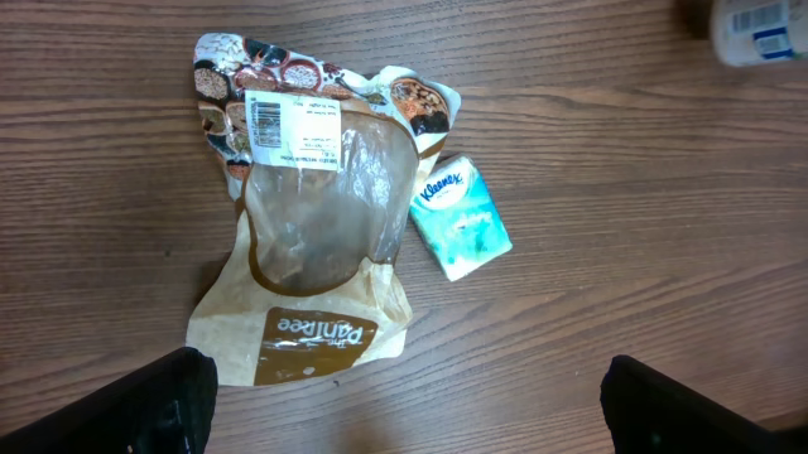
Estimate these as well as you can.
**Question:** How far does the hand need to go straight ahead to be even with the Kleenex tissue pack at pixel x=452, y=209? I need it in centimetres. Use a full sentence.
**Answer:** The approach depth from the fingertips to the Kleenex tissue pack at pixel x=452, y=209 is about 18.0cm.

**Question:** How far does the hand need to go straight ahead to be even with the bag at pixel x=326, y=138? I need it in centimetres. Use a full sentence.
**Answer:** The approach depth from the fingertips to the bag at pixel x=326, y=138 is about 15.1cm.

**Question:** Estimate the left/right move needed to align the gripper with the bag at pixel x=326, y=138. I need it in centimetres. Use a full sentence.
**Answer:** The off-center distance of the bag at pixel x=326, y=138 from the gripper centerline is 4.3cm to the left.

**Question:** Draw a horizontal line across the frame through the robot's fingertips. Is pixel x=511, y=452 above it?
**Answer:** No.

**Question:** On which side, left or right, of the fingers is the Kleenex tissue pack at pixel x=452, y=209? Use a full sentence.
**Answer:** Relative to my fingers, the Kleenex tissue pack at pixel x=452, y=209 is on my right.

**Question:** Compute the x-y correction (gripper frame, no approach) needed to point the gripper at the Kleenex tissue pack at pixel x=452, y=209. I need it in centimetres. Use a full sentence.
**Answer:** To center the Kleenex tissue pack at pixel x=452, y=209 on the tool axis, the gripper moves 3.1cm to the right and 3.7cm down.

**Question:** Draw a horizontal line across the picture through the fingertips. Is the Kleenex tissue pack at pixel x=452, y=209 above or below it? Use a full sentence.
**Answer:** In the picture, the Kleenex tissue pack at pixel x=452, y=209 is above the fingertips.

